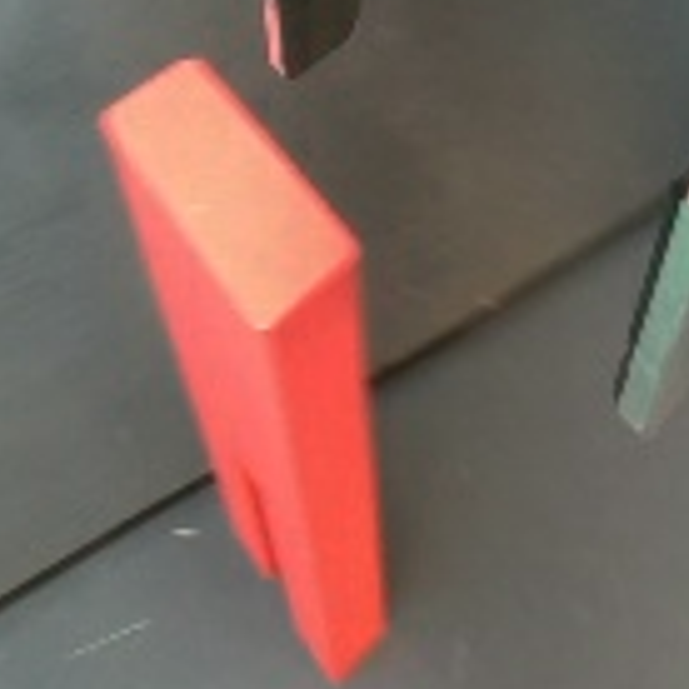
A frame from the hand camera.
Q: Tell me if the spot at [177, 247] is farther away than the spot at [307, 77].
A: No.
Q: farther from camera: the spot at [307, 22] or the spot at [82, 242]?
A: spot at [82, 242]
Q: distance camera the spot at [591, 292]
(in mm) Leave out the unit.
A: 336
